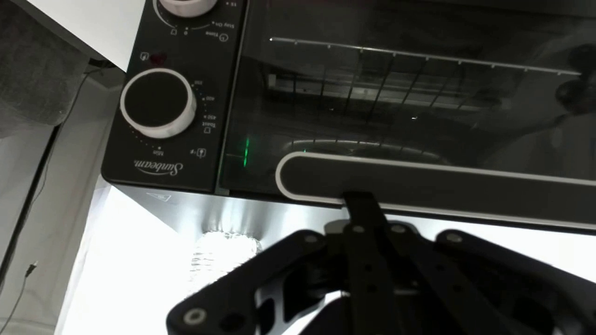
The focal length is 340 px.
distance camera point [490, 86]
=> approximately 25.1 centimeters
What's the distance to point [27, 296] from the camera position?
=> approximately 139.1 centimeters
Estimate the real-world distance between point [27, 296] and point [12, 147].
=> approximately 65.1 centimeters
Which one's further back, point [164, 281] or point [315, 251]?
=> point [164, 281]
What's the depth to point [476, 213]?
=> approximately 18.3 centimeters
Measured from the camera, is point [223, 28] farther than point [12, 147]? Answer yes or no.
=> no
